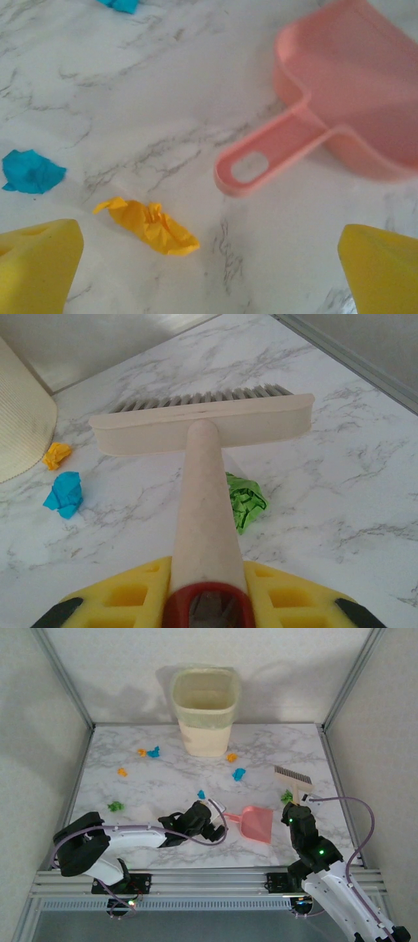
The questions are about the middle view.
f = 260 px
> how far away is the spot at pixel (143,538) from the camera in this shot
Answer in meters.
0.287 meters
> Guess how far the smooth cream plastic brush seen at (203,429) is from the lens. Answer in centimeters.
14.8 centimeters
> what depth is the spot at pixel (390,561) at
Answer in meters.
0.212 meters
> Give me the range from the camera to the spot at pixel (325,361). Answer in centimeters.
37.2 centimeters
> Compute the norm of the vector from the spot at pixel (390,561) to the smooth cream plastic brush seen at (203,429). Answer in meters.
0.193 meters
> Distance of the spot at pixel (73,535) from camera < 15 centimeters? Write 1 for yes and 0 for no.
0
